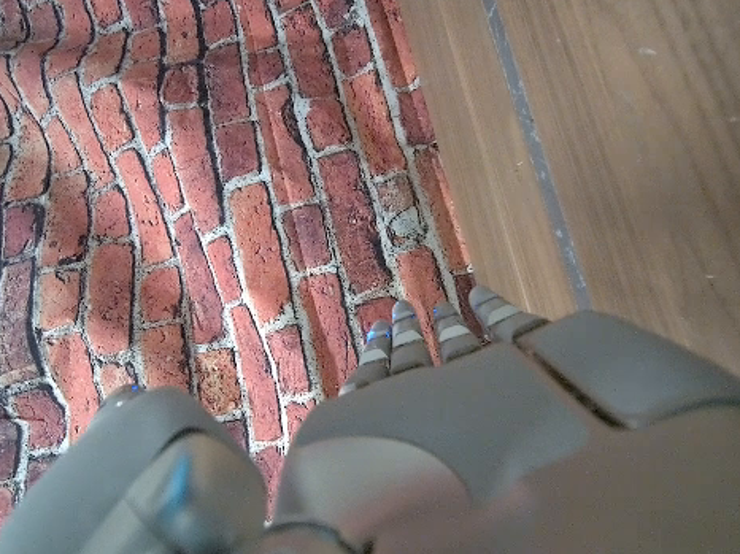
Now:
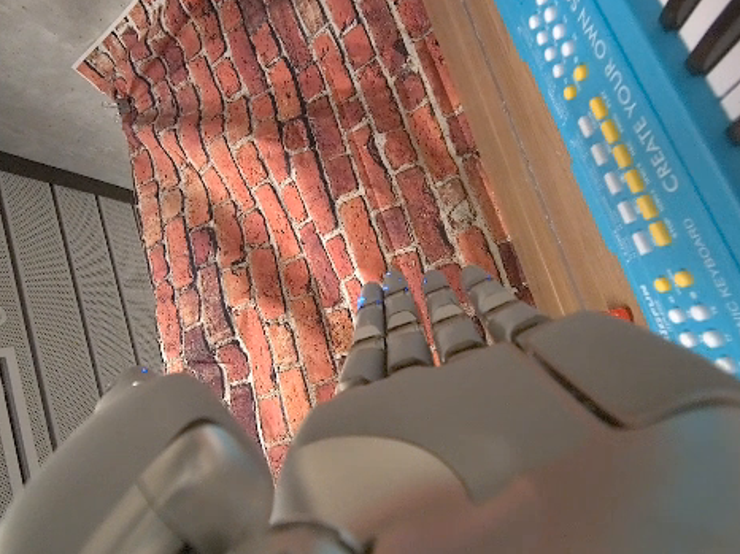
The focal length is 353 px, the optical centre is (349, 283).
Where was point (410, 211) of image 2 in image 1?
[334, 214]
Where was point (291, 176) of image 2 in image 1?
[165, 141]
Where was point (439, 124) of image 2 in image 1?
[386, 99]
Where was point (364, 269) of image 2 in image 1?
[257, 291]
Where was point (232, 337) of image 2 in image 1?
[40, 378]
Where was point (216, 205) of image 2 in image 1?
[60, 174]
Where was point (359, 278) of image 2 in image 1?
[249, 305]
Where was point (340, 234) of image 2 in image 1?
[227, 234]
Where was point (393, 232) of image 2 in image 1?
[305, 241]
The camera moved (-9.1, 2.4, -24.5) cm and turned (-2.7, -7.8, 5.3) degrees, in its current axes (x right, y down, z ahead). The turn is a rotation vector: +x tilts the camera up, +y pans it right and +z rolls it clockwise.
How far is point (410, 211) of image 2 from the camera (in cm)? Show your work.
Same point in image 1: (334, 214)
Lens distortion: small
With the camera's turn undone = (334, 214) rotated by (2.7, 7.8, -5.3) degrees = (375, 196)
Shift in x = 375 − 410 = -35 px
Pixels from centre = 375 − 349 = 26 px
Depth = (focal length × move right − pixels from centre × move ahead) ÷ shift = (353 × (-9.1) − 26 × (-24.5)) ÷ (-35) = (-3212.3 − (-637)) ÷ (-35) = -2575.3 ÷ (-35) = 73.6 cm
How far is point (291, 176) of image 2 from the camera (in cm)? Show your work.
Same point in image 1: (165, 141)
Lens distortion: small, but non-square pixels can throw off triangulation
Depth ≈ 80.8 cm
